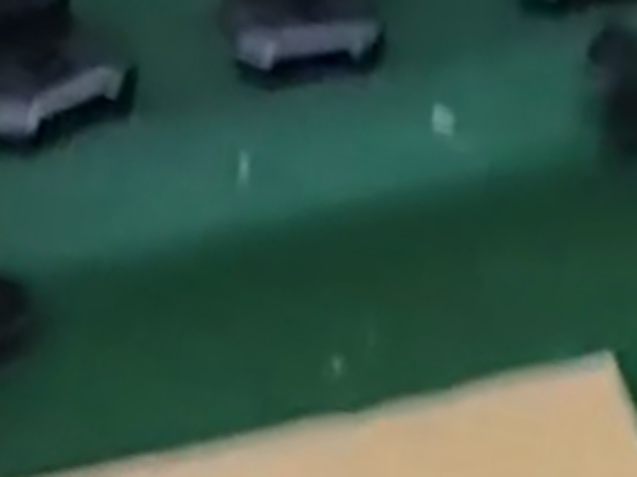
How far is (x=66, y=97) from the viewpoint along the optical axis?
60.6cm

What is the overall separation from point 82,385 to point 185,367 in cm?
3.1

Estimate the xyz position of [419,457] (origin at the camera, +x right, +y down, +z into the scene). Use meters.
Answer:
(0.028, 0.060, 0.494)

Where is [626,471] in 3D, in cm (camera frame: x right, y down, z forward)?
(8.4, 6.4, 48.5)

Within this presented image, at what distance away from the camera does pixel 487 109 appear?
0.619 meters

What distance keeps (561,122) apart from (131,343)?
17.5 cm

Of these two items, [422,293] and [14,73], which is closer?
[422,293]

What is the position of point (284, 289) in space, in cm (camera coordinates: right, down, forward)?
(-1.0, 1.5, 54.5)

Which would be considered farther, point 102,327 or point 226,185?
point 226,185

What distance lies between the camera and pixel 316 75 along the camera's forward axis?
2.058 ft

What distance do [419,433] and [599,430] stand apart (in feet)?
0.164

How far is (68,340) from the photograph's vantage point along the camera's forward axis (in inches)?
21.10

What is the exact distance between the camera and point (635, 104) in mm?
584

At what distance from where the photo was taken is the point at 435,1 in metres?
0.655

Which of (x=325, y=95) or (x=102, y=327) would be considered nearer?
(x=102, y=327)

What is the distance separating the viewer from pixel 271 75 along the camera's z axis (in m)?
0.625

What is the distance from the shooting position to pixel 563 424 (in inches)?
19.53

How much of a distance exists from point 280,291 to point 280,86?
104 mm

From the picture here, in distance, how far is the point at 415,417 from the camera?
0.502m

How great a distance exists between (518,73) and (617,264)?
0.086m
